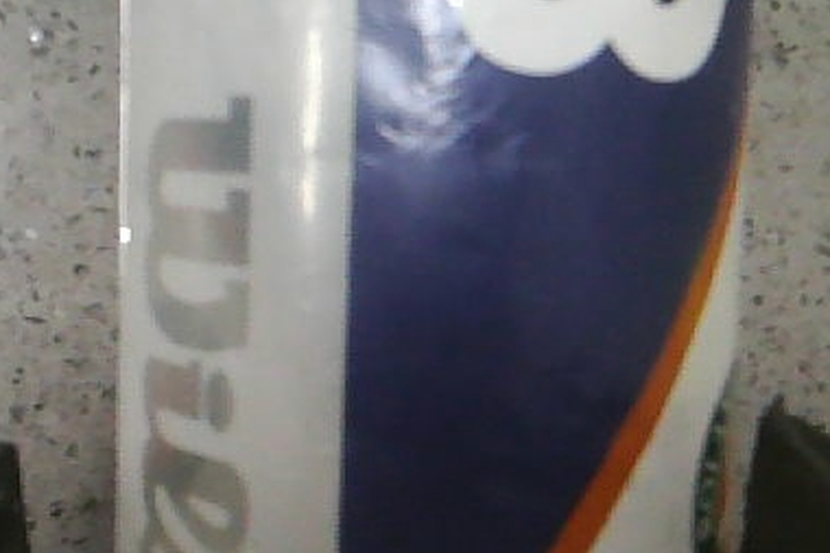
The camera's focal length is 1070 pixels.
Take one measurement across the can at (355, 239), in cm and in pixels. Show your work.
True size: about 6.1 cm
Edge pixels: (120, 238), (740, 242)
Size in the image = sqrt((740 - 120)^2 + (242 - 238)^2) = 620 px
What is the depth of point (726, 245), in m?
0.102
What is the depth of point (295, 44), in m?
0.093
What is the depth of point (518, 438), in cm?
9.4
